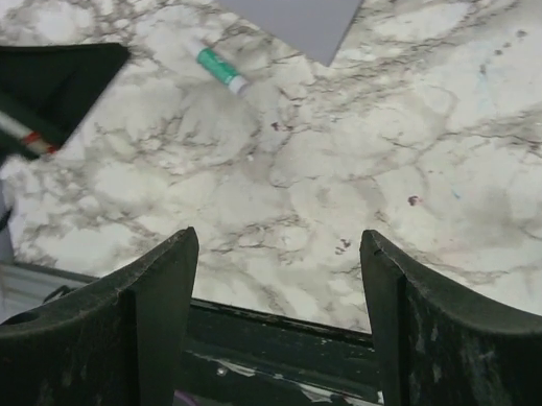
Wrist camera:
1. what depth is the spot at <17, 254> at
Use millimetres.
Approx. 711 mm.
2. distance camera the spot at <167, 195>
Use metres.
Approx. 0.509 m.
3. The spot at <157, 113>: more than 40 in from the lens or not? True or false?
False.
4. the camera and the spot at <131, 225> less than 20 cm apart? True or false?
False.
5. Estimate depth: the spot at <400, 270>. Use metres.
Approx. 0.101 m.
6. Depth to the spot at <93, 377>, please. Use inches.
Approx. 3.1 in.
